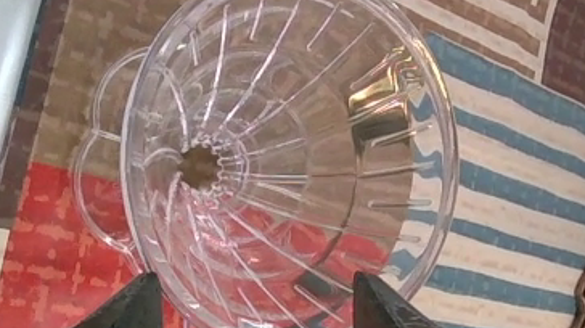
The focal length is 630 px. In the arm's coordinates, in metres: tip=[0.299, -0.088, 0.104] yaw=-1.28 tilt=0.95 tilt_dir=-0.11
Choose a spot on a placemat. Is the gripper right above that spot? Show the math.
Placemat: pixel (561, 53)
Spot straight below the gripper: (137, 256)
Error right in the picture ≈ 0.236 m
Error up in the picture ≈ 0.098 m
Picture right, in the arm's axes = (cos(yaw), sin(yaw)) = (cos(-1.28), sin(-1.28)) = (0.287, -0.958)
Picture up, in the arm's axes = (-sin(yaw), cos(yaw)) = (0.958, 0.287)
Move = error right · picture right + error up · picture up = 0.236 · (0.287, -0.958) + 0.098 · (0.958, 0.287) = (0.162, -0.198) m
New position = tip + move = (0.299, -0.088) + (0.162, -0.198) = (0.461, -0.286) m
Distance to move = √(0.162² + (-0.198)²) = 0.256 m
Lined up (within 0.02 m)? 0.256 ≥ 0.02, so no
